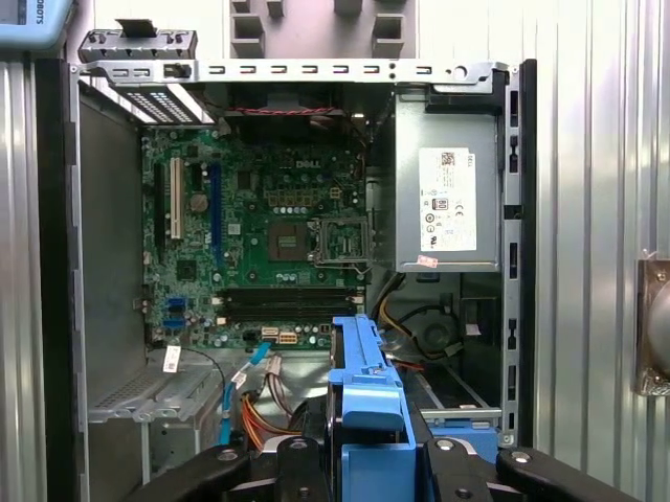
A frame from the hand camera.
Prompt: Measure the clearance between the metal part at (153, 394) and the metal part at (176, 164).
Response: Roughly 13 cm.

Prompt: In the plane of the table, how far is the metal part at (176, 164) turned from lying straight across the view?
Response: Roughly 90°.

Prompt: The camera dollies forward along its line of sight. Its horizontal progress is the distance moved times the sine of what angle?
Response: Roughly 3°.

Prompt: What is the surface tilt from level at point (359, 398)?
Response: Roughly 72°.

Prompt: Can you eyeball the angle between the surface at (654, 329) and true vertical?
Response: Roughly 19°.

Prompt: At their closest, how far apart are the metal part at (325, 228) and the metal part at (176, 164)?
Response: Roughly 13 cm.

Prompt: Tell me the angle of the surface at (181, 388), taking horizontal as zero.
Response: Roughly 90°.

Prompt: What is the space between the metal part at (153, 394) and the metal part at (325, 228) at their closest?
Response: Roughly 15 cm.

